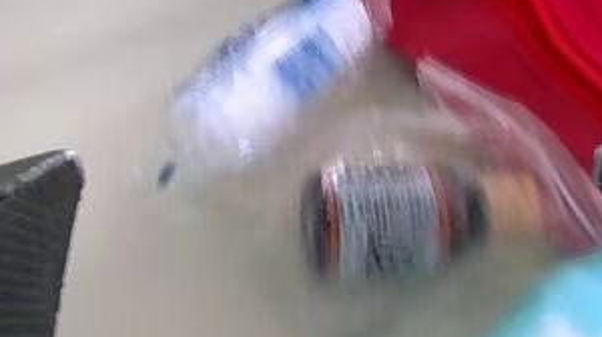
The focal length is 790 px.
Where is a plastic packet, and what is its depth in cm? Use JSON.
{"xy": [251, 93], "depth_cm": 22.0}
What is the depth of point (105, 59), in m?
0.25
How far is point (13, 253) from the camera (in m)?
0.08
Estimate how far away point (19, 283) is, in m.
0.08
